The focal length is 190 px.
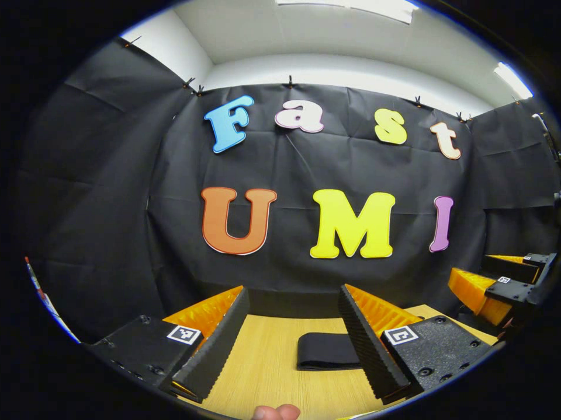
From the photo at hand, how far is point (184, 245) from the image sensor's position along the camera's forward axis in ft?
2.244

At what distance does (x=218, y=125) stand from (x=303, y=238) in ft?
2.391

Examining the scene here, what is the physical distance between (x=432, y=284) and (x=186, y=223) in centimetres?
117.9

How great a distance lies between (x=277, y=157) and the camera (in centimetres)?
74.7

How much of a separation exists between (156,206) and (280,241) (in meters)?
0.569

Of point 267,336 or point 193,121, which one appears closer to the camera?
point 267,336

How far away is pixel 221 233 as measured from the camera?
699 mm

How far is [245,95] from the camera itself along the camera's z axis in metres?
0.835

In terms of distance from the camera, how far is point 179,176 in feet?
2.437

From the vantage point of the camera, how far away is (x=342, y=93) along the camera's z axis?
77.7cm

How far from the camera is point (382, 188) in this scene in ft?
2.224

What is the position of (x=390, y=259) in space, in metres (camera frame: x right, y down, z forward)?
(0.440, 0.228, 0.640)

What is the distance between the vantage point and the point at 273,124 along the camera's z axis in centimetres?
78.0

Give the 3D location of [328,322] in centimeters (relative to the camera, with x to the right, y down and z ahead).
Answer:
(18.4, 52.7, 62.4)

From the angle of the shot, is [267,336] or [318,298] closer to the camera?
[267,336]

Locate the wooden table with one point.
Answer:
(265, 373)

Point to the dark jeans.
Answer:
(327, 352)

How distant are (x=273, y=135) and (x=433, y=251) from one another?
949mm

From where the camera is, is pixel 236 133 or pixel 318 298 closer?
pixel 318 298
